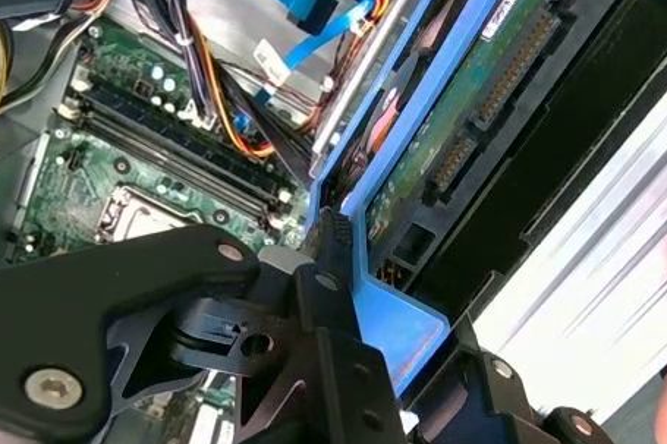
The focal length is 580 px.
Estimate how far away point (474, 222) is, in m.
0.148
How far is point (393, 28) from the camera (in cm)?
23.0
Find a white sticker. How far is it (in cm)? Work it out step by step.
Location: (274, 66)
Endpoints: (258, 44), (284, 81)
Apparent size = √((284 − 258)² + (81 − 44)²) = 45 px
Physical size ≈ 2.6 cm
Depth = focal length × physical size / apparent size = 580 × 2.6 / 45 = 33.5 cm
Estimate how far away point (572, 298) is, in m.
0.469
